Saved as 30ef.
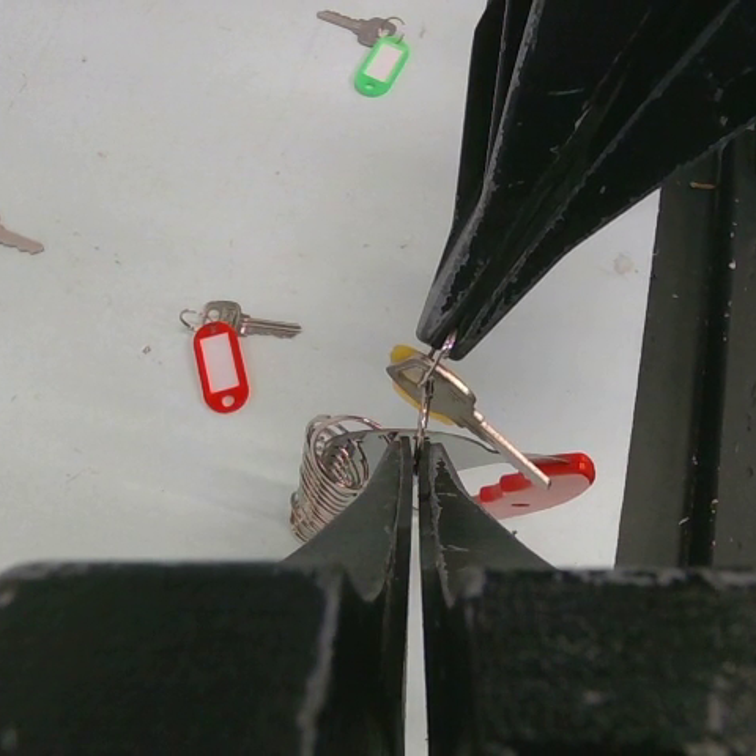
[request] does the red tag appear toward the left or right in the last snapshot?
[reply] left
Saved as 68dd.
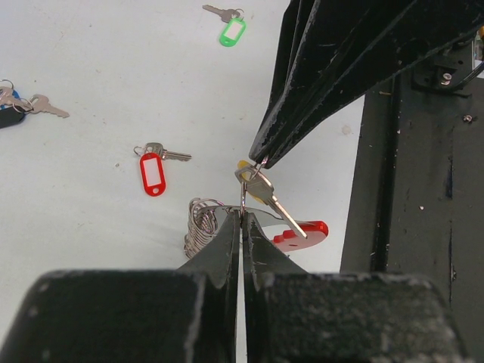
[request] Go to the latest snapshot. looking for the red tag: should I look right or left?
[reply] left
